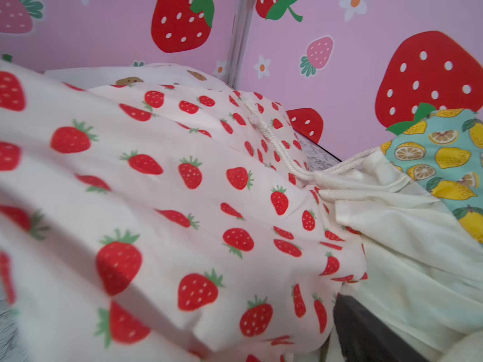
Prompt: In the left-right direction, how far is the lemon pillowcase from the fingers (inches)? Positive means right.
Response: +7.0

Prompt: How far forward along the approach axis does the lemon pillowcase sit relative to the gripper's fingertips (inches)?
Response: 4.4

